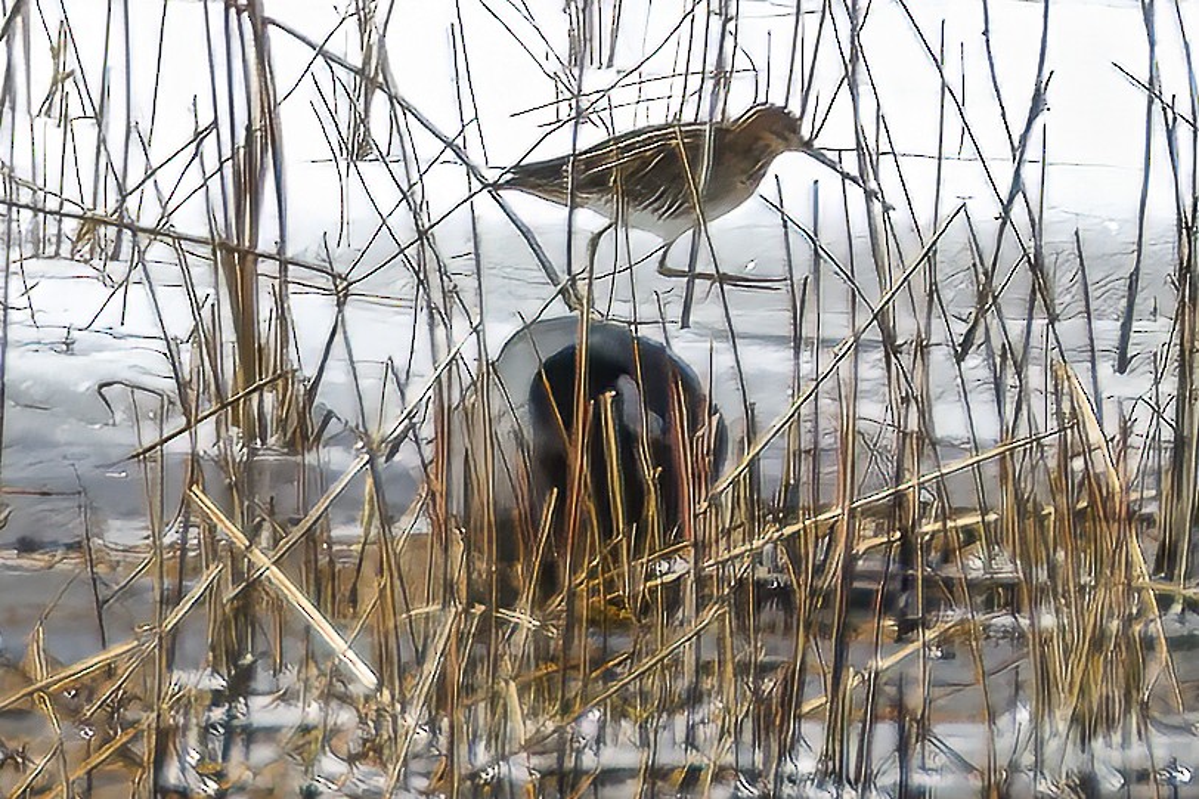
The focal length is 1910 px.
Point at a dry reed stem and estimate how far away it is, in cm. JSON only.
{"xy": [288, 591], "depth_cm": 116.4}
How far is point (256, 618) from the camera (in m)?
1.315
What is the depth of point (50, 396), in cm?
146.9
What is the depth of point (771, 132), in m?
1.391
